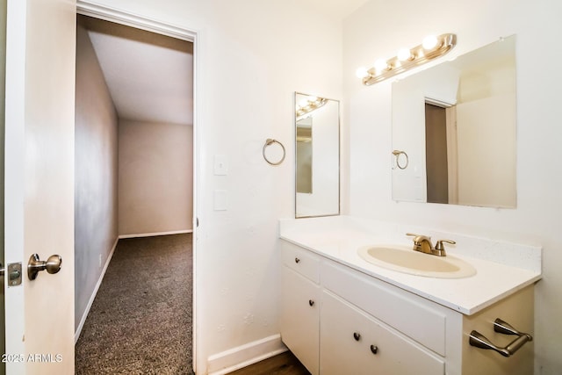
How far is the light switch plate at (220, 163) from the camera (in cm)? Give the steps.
Opposite edges: (220, 154), (220, 175)
Physical size ≈ 13.1 cm
Size in pixels = 175 - 154 = 21 px
Focal length ≈ 240 px
Depth = focal length × physical size / size in pixels = 240 × 13.1 / 21 = 149.7 cm
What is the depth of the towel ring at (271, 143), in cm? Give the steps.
Opposite edges: (273, 138), (273, 166)
Physical size ≈ 18.7 cm
Size in pixels = 166 - 138 = 28 px
Depth = focal length × physical size / size in pixels = 240 × 18.7 / 28 = 160.3 cm
